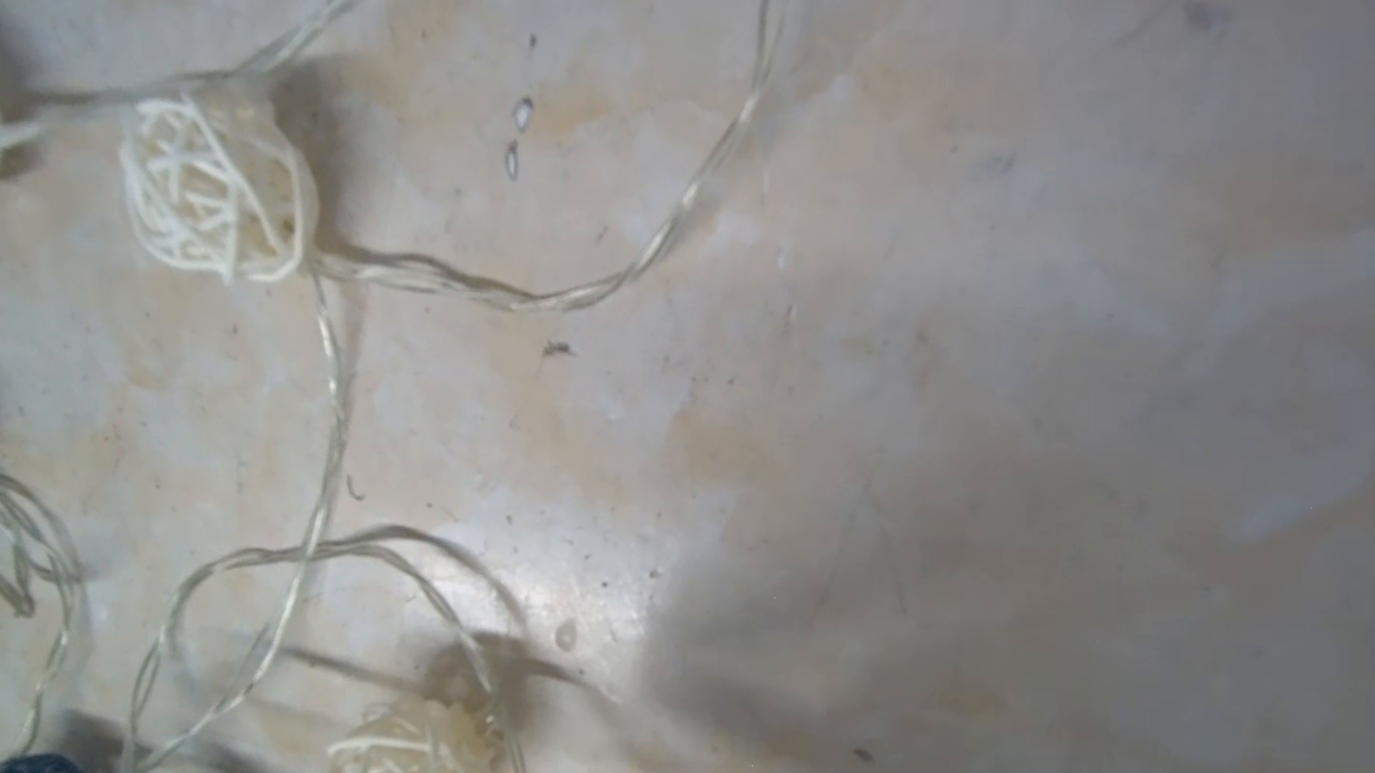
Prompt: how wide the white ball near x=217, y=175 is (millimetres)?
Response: 28

